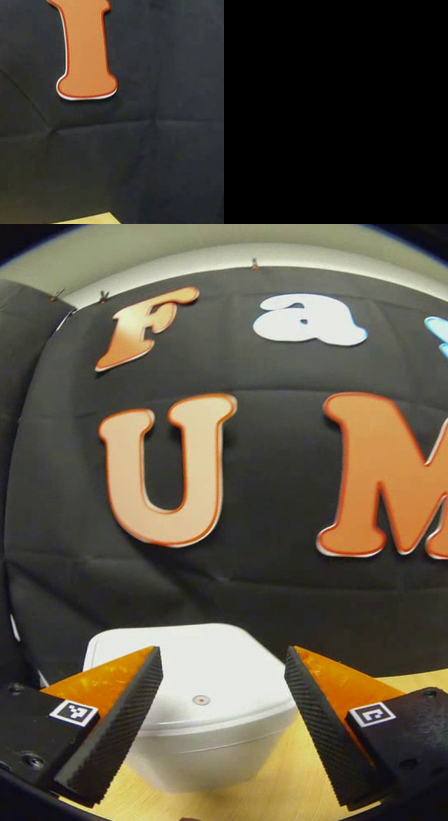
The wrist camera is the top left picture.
- Find the depth of point column 122, row 44. Report lengths in m. Digits only.
= 0.687
- what depth is point column 49, row 59 at
Report lengths in m. Digits only.
= 0.571
- Distance from camera to point column 107, row 33: does it exceed 0.5 meters?
= yes
- Please report the distance between the lens and point column 152, row 146. Report lengths in m. Digits only.
= 0.802
- Tell me the distance from the viewpoint to point column 47, row 106. Report lengths in m. Digits only.
= 0.580
- How far from the camera would you say point column 147, row 217 is? Report lengths in m. Digits only.
= 0.893
- depth from camera for point column 48, row 115
Report lengths in m. Digits only.
= 0.585
